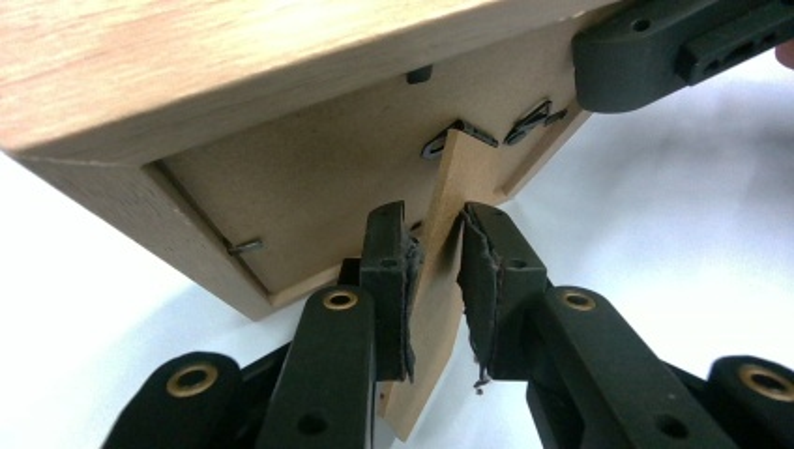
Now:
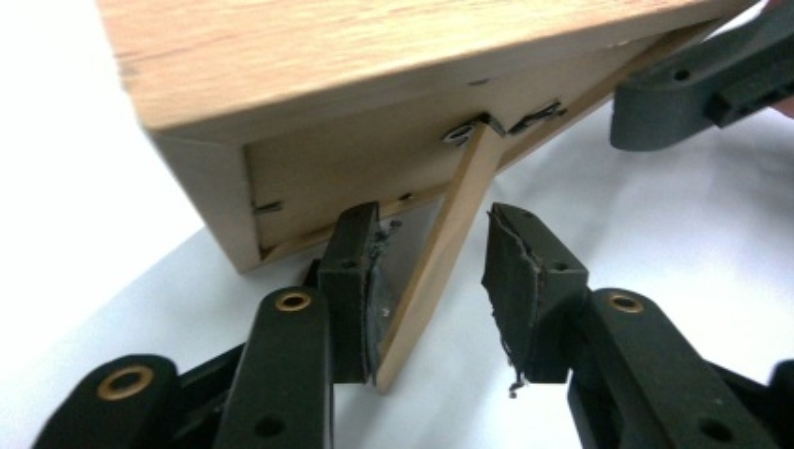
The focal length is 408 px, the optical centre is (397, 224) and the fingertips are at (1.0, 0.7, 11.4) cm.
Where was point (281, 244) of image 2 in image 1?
[289, 285]
